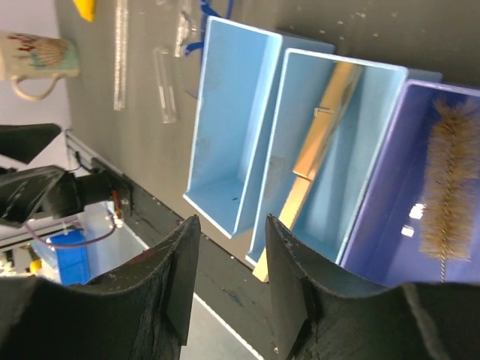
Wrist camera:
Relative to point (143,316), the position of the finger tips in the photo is higher.
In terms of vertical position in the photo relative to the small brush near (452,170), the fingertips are further down.
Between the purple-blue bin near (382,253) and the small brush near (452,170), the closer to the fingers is the small brush.
